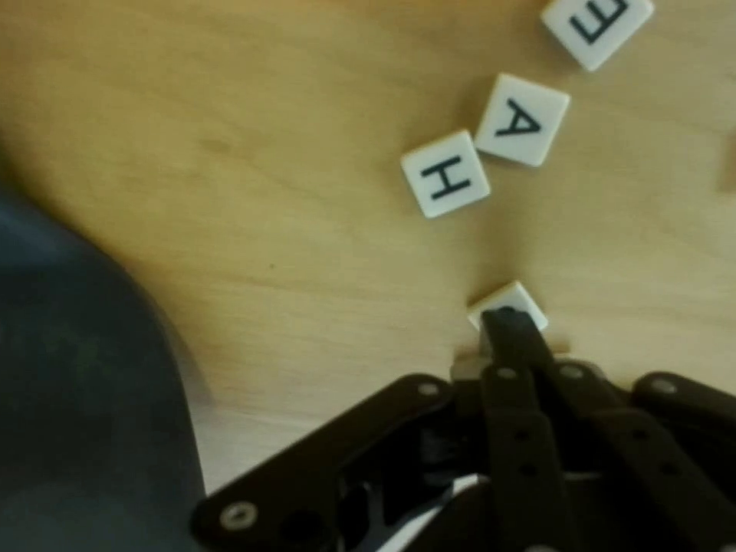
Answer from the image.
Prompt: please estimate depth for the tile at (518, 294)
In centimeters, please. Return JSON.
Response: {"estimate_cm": 16.6}

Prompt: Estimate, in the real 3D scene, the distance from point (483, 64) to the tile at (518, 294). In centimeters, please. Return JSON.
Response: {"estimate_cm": 6.7}

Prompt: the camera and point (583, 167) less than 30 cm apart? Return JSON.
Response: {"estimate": true}

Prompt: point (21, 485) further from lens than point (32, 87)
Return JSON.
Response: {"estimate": true}

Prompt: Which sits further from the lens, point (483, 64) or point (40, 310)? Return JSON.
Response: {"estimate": "point (40, 310)"}

